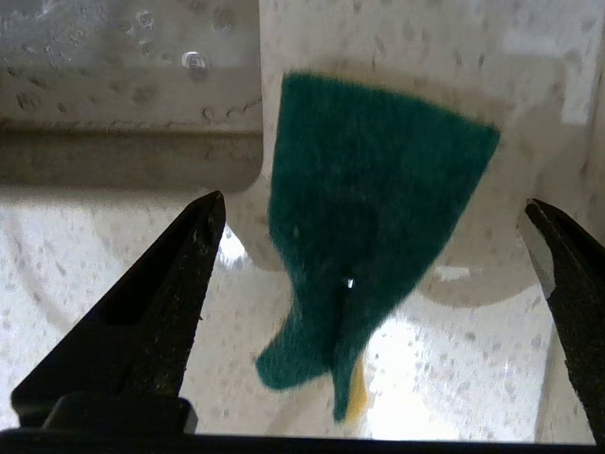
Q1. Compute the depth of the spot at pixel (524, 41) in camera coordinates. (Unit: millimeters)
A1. 107

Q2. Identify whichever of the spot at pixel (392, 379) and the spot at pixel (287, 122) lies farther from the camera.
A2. spot at pixel (392, 379)

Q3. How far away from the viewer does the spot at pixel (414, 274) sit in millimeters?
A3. 124

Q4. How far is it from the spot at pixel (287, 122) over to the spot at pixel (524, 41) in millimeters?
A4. 70

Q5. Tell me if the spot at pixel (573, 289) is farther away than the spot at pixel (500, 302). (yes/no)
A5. no

